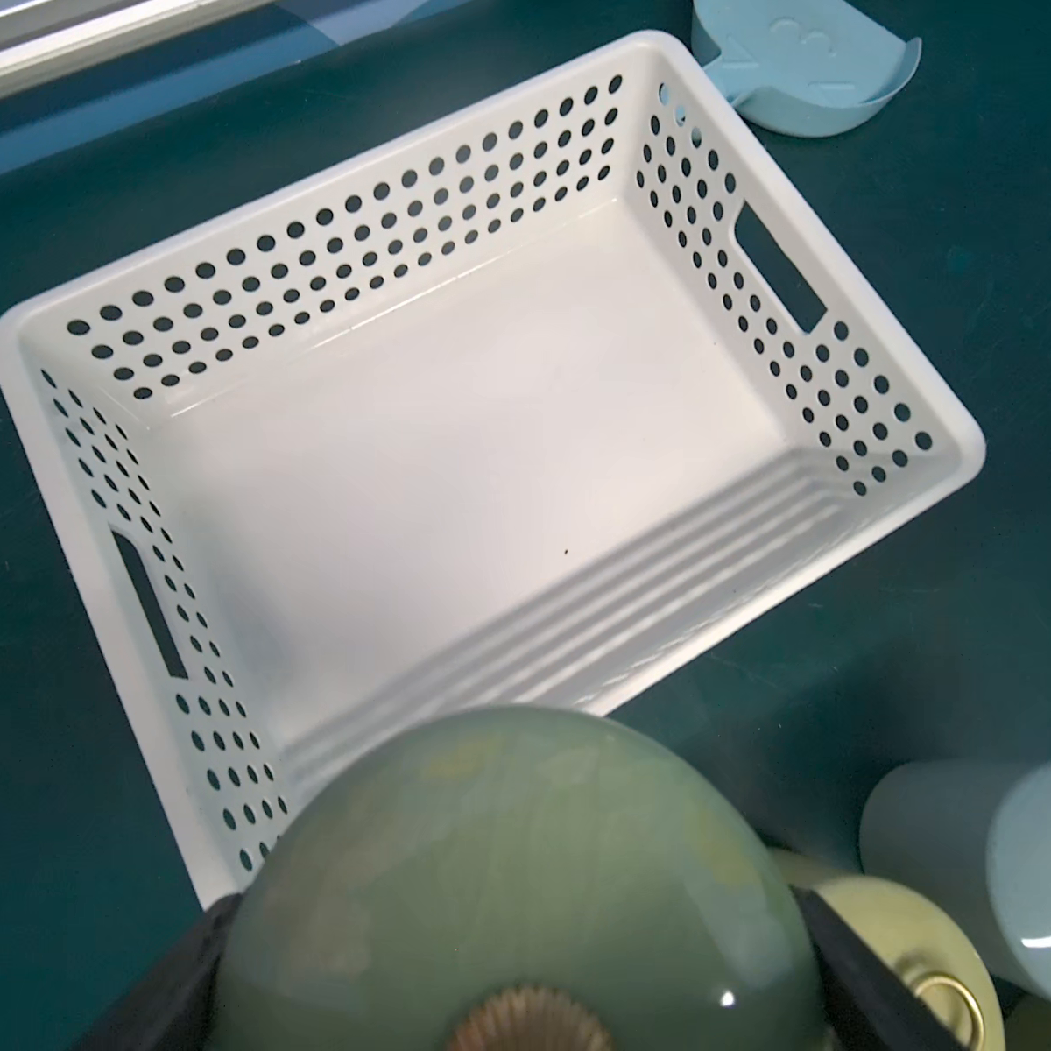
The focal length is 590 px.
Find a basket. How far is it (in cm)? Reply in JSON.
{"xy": [452, 432], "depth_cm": 31.7}
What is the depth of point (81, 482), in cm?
22.9
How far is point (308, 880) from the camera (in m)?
0.071
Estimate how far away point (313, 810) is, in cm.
7.8
